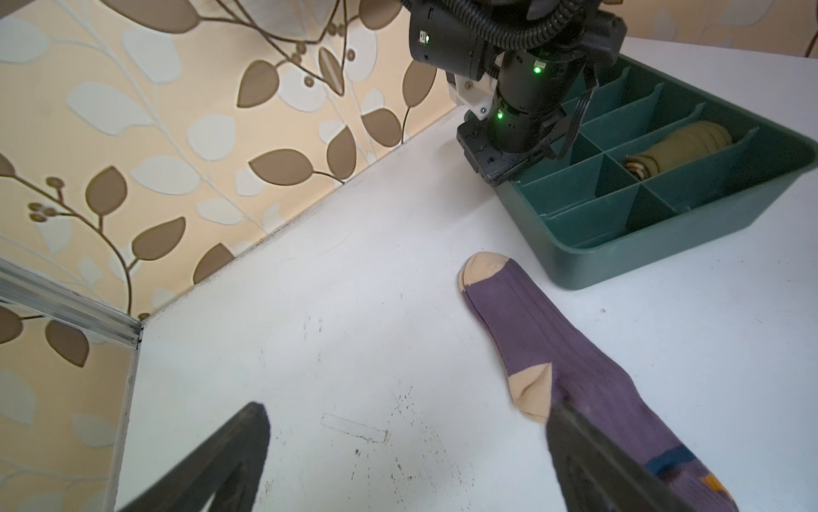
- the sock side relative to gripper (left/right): right
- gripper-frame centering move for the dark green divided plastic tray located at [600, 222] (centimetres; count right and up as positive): 22, -3
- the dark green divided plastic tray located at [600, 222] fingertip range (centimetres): 33
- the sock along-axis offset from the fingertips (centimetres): 14
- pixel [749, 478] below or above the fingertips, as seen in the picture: below
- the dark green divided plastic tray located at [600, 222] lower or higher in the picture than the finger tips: higher
